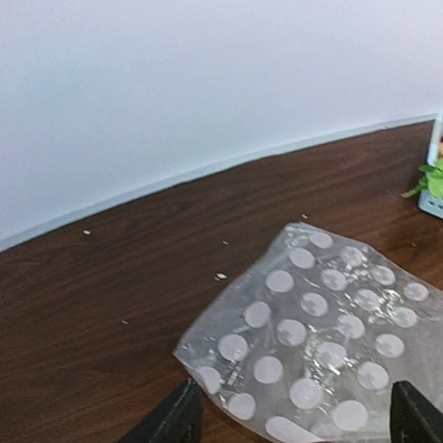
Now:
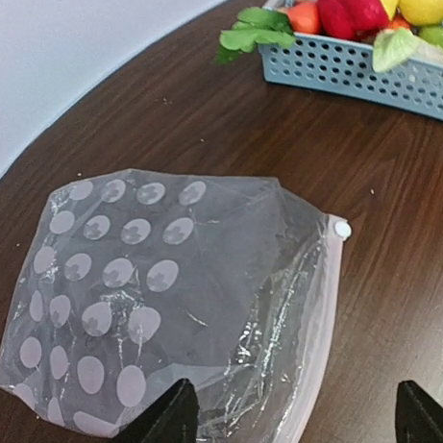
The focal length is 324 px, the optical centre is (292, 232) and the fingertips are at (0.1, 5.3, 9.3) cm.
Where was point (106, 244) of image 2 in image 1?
[341, 298]
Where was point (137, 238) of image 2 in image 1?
[369, 307]
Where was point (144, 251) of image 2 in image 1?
[375, 319]
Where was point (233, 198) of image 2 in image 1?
out of view
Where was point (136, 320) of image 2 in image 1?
[367, 370]
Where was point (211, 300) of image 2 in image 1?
[423, 378]
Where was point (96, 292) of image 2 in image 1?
[332, 334]
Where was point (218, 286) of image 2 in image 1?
[429, 371]
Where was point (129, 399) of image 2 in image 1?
[346, 424]
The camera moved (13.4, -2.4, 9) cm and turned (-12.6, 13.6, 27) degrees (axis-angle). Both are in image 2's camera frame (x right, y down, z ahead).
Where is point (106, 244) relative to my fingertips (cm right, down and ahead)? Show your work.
Match in image 1: (341, 298)
Lens distortion: too large to triangulate
Depth ≈ 23.0 cm
Right of the camera ≈ -14.9 cm
Down from the camera ≈ 1.0 cm
Offset = (right, down, depth) − fingertips = (-14.9, 1.0, 23.0) − (0.1, 5.3, 9.3) = (-15.0, -4.3, 13.7) cm
Between the fingers? no
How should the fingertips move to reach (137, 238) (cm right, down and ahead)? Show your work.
Match in image 1: (369, 307)
Lens distortion: too large to triangulate
Depth ≈ 23.4 cm
Right of the camera ≈ -12.1 cm
Down from the camera ≈ 0.5 cm
Offset = (right, down, depth) − fingertips = (-12.1, 0.5, 23.4) − (0.1, 5.3, 9.3) = (-12.2, -4.8, 14.1) cm
Between the fingers? no
